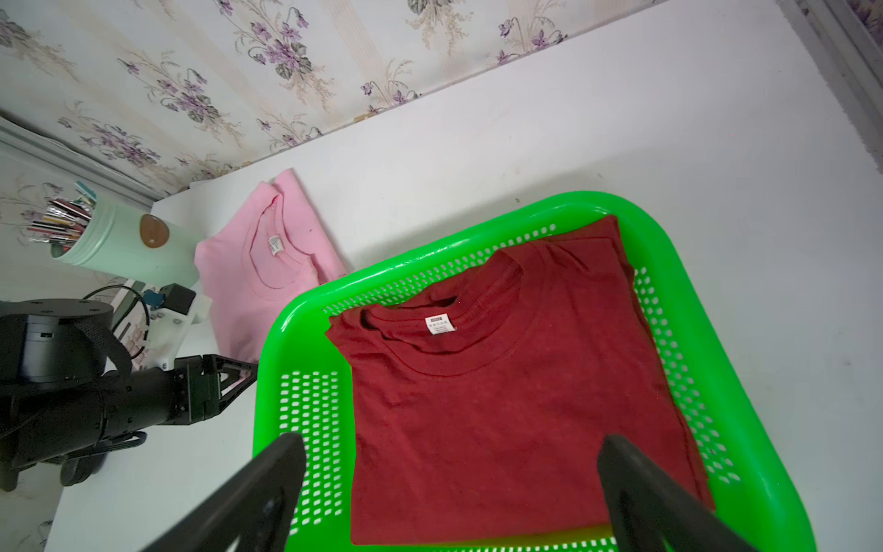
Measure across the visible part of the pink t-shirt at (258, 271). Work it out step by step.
Physical span: about 22.6 cm
Edges: (211, 319), (315, 215)
Span in pixels = sqrt((315 - 211)^2 + (319 - 215)^2) = 147 px
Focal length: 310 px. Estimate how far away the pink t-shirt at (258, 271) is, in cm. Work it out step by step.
Depth = focal length * physical span / span in pixels = 310 * 22.6 / 147 = 47.7 cm
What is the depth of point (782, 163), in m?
0.283
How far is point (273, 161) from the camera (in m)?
0.567
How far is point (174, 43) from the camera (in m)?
0.442
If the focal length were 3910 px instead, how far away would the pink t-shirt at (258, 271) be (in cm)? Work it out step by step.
Depth = focal length * physical span / span in pixels = 3910 * 22.6 / 147 = 601.1 cm
